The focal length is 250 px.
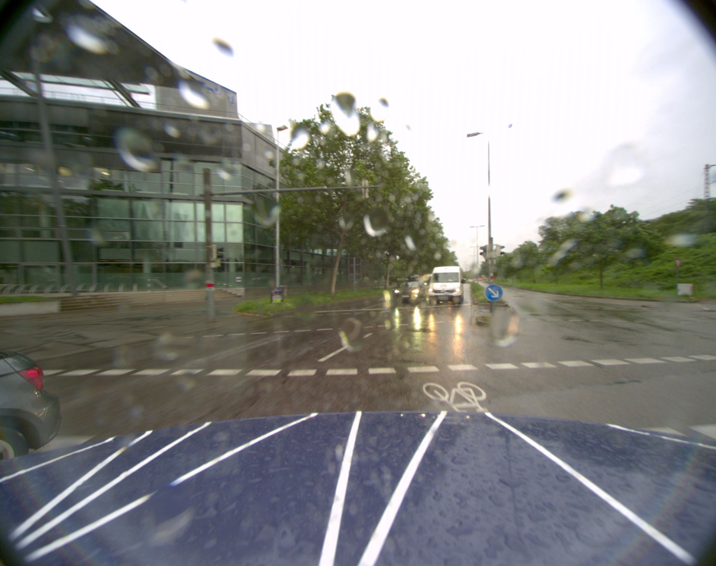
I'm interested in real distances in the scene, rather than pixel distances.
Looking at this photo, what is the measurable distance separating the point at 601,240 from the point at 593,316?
19002mm

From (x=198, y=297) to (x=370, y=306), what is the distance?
571 inches

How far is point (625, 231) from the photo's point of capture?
23.2m

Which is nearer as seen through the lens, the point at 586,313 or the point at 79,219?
the point at 586,313

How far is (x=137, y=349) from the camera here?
695cm

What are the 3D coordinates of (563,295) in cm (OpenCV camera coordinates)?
(2121, 96, 2617)

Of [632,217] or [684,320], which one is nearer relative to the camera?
[684,320]

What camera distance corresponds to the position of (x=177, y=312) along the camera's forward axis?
1366 cm

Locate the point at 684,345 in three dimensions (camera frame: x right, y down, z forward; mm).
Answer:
(8239, 1497, 6364)

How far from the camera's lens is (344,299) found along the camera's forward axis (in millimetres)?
20708

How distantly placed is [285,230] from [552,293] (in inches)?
1173

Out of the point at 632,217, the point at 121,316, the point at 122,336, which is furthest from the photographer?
the point at 632,217

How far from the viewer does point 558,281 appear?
40002 mm

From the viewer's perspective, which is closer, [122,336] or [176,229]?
[122,336]

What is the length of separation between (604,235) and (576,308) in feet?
54.8

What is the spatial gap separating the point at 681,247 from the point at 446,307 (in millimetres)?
35688

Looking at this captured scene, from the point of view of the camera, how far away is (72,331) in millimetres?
8850

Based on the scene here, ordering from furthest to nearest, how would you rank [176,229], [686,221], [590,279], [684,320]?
1. [686,221]
2. [590,279]
3. [176,229]
4. [684,320]

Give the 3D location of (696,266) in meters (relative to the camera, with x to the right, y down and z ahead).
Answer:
(30.83, -1.74, 23.00)

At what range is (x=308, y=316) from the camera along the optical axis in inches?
515

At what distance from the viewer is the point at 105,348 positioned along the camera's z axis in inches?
277

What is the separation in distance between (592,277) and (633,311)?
32795 mm

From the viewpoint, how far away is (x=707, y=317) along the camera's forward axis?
10.6 m
